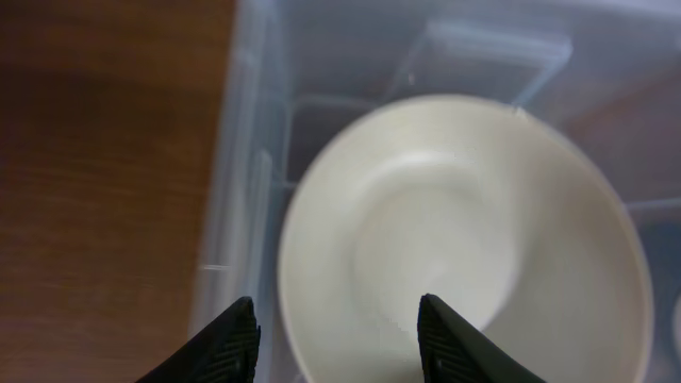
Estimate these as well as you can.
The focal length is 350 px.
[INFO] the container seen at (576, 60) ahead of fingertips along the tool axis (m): 0.155
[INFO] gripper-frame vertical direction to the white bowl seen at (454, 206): down
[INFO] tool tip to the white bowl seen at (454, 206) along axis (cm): 15.0
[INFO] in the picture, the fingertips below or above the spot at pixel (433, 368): above
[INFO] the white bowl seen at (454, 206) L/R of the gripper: right
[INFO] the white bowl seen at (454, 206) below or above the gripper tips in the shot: above
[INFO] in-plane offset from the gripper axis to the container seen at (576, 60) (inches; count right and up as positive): [+5.7, +2.1]
